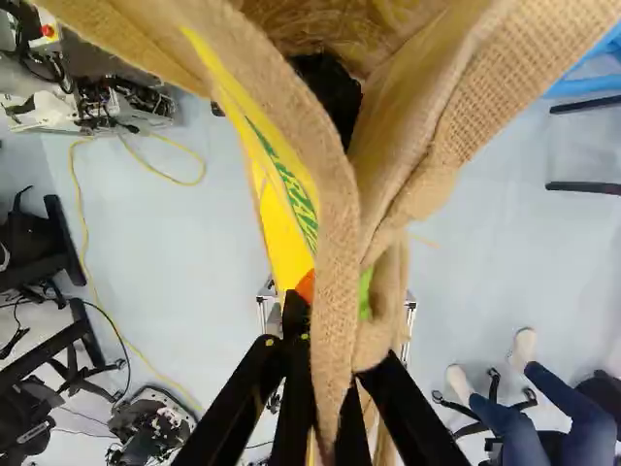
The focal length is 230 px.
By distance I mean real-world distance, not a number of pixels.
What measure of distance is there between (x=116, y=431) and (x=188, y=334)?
3.775ft

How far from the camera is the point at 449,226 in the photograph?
4.156 ft

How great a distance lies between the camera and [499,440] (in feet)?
3.827

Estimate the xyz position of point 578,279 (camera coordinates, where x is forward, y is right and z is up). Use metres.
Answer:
(1.297, 1.490, -0.217)

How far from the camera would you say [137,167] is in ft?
4.211

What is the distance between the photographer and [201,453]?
78 mm

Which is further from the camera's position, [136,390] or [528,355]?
[136,390]

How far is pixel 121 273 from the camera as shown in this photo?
1494mm

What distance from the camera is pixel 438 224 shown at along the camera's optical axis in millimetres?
1268

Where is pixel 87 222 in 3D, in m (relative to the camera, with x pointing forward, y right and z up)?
(1.402, -1.425, 0.114)

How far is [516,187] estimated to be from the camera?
46.56 inches

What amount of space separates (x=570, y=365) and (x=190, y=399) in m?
2.721

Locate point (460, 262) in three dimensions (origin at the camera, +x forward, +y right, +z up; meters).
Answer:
(1.321, 0.802, -0.121)

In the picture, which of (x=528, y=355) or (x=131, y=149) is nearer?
(x=131, y=149)

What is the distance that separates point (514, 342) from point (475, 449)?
3.156ft

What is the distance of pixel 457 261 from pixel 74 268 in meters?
2.371

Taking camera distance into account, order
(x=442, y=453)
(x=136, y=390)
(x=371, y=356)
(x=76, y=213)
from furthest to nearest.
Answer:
(x=136, y=390), (x=76, y=213), (x=371, y=356), (x=442, y=453)

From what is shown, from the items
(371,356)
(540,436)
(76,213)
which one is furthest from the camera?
(76,213)

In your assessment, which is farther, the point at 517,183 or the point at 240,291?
the point at 240,291

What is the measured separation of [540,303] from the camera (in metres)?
1.357

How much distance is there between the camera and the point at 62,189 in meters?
1.349

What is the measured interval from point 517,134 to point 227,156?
4.775 feet

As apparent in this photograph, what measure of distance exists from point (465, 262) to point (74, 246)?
2401 mm
